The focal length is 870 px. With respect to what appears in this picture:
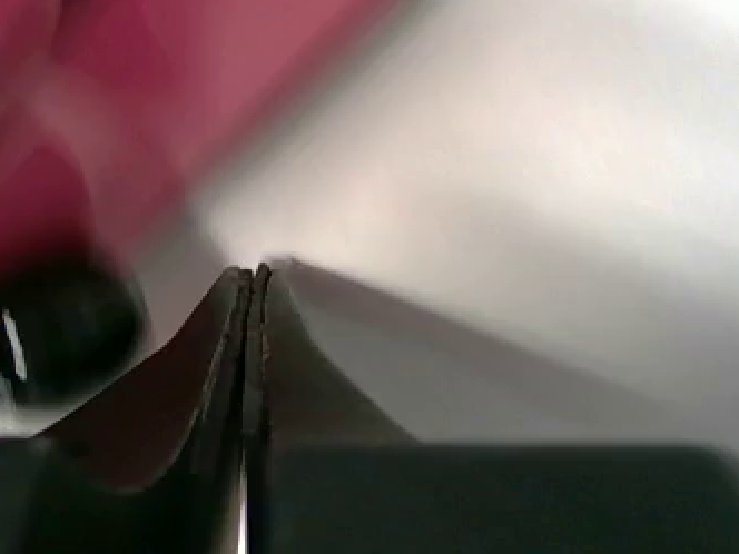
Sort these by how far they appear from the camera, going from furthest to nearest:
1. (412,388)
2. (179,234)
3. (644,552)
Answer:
1. (179,234)
2. (412,388)
3. (644,552)

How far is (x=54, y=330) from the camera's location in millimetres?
126

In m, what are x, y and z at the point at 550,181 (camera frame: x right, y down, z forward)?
(0.024, -0.013, 0.119)

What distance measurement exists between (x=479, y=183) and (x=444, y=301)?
0.019 meters

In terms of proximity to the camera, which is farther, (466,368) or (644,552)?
(466,368)

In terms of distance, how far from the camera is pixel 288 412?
3.38 inches

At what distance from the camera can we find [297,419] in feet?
0.278

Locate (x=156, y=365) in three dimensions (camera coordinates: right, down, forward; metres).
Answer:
(-0.024, 0.010, 0.099)

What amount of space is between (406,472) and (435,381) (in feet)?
0.334

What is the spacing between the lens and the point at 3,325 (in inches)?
4.91

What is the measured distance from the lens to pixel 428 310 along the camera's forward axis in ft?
0.439

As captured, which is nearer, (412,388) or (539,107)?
(539,107)

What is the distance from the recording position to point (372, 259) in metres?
0.137

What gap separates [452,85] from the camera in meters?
0.123

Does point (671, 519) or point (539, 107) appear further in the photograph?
point (539, 107)

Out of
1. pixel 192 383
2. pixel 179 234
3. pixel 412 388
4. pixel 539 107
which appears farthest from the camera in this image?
pixel 179 234

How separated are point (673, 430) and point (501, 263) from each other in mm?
31

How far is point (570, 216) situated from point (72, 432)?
0.070 m

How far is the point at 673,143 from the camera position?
0.109 meters

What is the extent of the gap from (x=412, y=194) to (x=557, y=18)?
0.033 meters

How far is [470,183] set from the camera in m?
0.125

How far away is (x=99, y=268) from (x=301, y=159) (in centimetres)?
3.6

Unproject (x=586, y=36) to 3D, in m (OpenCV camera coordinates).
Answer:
(0.028, -0.031, 0.112)
